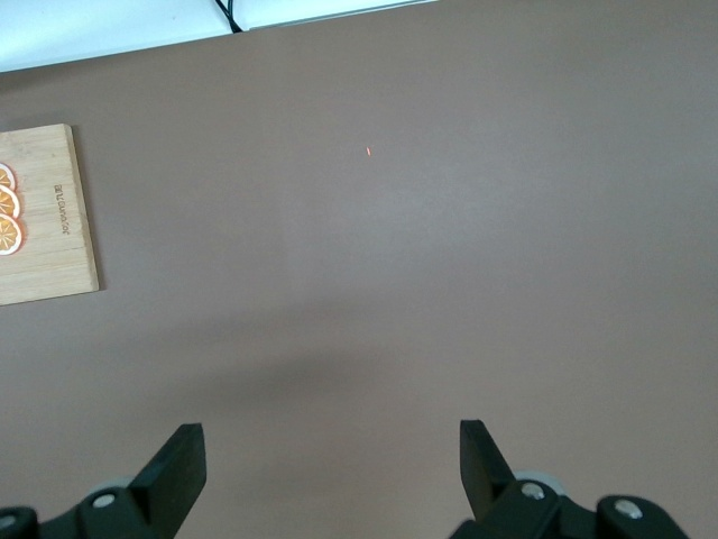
spatial distance the surface at (80,20) to the surface at (117,227) (centimetres): 29.0
spatial distance the surface at (56,188) to the surface at (66,326) (centimetres): 19.8
spatial distance the surface at (213,118) to the surface at (390,115) (centimetres): 25.0
the surface at (66,326) range from camera (centimetres): 62.6
depth to the surface at (117,227) (centimetres): 61.9
the surface at (213,118) depth from viewpoint (centimetres): 61.1
the surface at (585,418) depth value (centimetres): 62.6
